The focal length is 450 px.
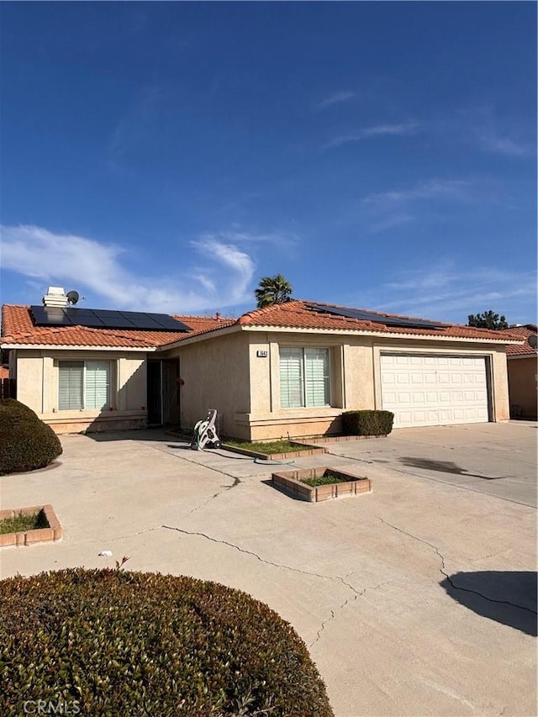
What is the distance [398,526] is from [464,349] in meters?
12.9

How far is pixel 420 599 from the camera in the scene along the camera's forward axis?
3.69m

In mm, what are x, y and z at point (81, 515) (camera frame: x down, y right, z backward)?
(2134, -2550, -6047)

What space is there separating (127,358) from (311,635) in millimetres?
14924

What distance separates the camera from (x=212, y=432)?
39.3 ft

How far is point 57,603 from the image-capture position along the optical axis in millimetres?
2070

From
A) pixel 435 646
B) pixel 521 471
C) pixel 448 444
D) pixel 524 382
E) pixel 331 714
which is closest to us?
pixel 331 714

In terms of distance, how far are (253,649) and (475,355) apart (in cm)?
1719

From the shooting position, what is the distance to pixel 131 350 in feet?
54.7

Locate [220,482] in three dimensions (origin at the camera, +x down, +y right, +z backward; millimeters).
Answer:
(2168, -842, -7762)

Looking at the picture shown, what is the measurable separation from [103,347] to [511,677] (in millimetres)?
15301

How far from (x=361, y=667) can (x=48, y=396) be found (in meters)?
14.9

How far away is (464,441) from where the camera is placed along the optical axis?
484 inches

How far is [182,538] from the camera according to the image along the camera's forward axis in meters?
5.08

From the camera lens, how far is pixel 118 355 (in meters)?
16.6

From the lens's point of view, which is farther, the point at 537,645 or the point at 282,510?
the point at 282,510

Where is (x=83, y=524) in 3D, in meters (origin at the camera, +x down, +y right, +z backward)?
(2.11, -2.35, -5.66)

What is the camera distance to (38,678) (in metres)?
1.60

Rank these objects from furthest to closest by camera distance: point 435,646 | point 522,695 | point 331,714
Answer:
point 435,646 → point 522,695 → point 331,714

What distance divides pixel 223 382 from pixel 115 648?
463 inches

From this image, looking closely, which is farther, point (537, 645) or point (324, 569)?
point (324, 569)

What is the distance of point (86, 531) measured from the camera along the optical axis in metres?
5.39
